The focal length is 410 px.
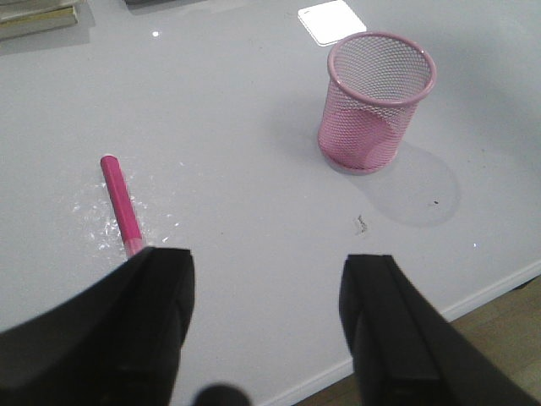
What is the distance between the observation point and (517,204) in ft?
1.285

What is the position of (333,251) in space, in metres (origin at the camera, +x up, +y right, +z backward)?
(-0.058, 0.054, -0.359)

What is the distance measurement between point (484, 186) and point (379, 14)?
275mm

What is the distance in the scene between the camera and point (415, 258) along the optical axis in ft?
1.175

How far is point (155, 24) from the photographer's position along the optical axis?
52.1 cm

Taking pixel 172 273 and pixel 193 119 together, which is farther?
pixel 193 119

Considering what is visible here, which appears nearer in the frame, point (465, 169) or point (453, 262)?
point (453, 262)

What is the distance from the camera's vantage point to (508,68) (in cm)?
49.5

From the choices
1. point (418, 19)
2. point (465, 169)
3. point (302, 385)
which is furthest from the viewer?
point (418, 19)

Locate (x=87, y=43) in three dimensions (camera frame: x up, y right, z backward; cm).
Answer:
(16.8, -21.9, -49.8)

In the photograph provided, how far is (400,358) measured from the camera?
0.251ft

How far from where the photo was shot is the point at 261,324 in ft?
1.064

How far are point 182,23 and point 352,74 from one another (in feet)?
0.834

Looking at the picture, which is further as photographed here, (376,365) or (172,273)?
(172,273)

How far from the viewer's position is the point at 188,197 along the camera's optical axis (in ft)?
1.265

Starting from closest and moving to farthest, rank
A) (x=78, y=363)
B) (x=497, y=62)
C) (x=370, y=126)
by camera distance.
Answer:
1. (x=78, y=363)
2. (x=370, y=126)
3. (x=497, y=62)

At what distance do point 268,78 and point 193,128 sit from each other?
11.0 cm

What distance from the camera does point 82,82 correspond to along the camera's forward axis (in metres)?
0.463

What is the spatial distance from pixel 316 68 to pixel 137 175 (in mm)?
237

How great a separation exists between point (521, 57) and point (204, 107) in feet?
1.270

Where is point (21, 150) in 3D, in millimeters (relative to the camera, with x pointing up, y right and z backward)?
(32, -244, -409)

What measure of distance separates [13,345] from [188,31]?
19.66 inches

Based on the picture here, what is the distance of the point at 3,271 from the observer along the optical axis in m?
0.341
